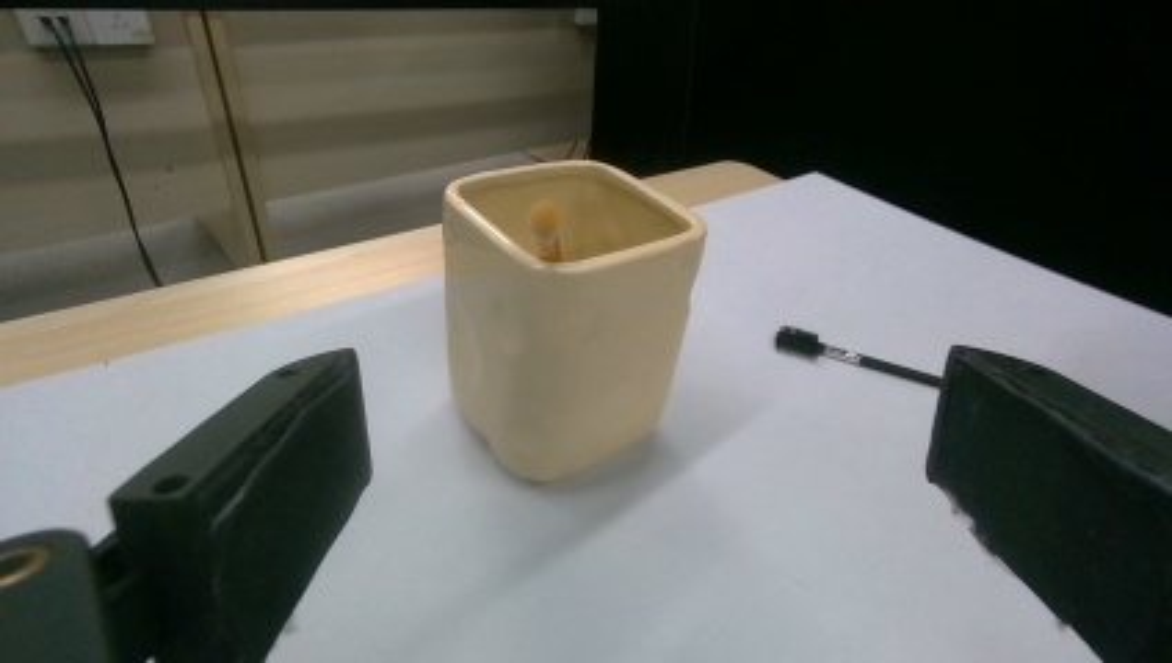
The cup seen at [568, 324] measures 9.7 cm across.
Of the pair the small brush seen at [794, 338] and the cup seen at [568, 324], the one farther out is the small brush.
